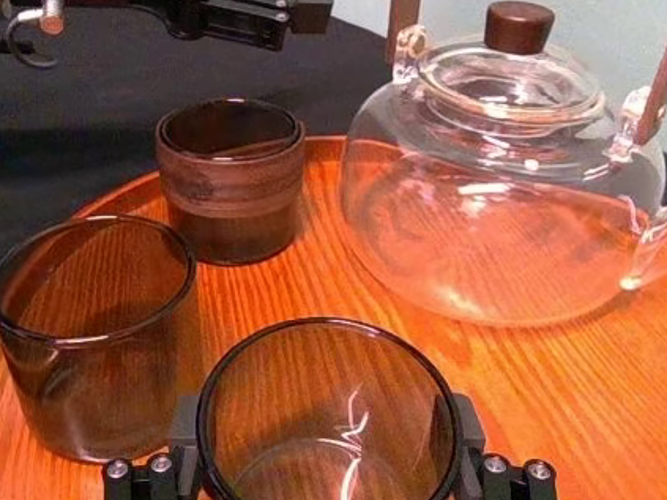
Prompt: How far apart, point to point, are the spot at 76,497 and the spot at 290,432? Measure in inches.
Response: Somewhere around 2.8 inches.

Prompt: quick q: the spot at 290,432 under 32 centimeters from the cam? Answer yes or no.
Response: yes

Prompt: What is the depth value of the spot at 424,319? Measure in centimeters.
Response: 27.6 centimeters or so.

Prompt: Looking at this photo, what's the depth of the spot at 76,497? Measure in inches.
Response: Close to 7.7 inches.

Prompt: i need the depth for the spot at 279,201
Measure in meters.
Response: Depth: 0.292 meters.

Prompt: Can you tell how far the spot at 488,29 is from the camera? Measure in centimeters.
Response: Estimated at 25.3 centimeters.

